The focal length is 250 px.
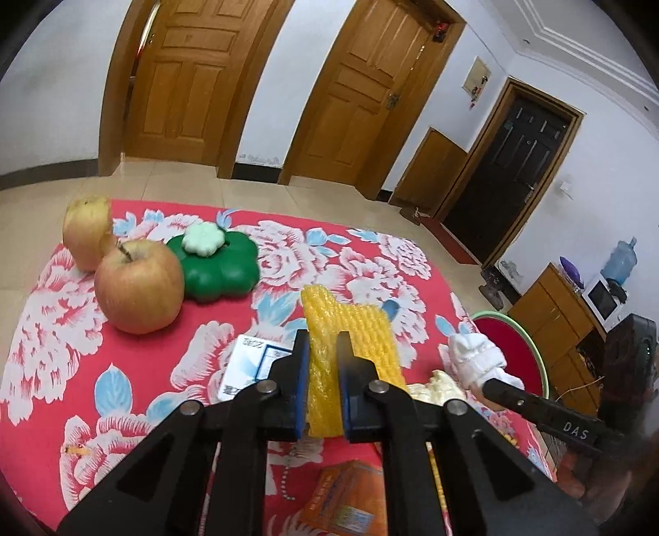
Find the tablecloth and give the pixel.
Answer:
(54, 350)

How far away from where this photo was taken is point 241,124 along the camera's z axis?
135.1 cm

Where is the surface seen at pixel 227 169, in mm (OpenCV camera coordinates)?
(-678, -709, 1544)

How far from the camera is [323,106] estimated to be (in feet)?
5.437

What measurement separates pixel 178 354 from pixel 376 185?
2.294 metres

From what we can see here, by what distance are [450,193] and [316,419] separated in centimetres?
295.9

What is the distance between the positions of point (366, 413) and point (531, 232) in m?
2.583

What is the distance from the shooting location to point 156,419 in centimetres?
11.4

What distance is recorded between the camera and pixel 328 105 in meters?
1.667

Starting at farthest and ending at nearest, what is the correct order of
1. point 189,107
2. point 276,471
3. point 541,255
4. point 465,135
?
1. point 465,135
2. point 541,255
3. point 189,107
4. point 276,471

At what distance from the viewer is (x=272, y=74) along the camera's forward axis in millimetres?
1168

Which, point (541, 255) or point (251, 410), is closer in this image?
point (251, 410)

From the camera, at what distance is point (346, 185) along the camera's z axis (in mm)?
2334

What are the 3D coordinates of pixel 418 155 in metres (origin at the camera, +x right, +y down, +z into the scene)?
(0.868, -1.102, 2.089)

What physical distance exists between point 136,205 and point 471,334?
15.92 inches

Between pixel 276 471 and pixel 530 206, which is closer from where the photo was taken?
pixel 276 471

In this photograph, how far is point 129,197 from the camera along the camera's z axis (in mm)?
1042

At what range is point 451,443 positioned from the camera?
0.052 meters
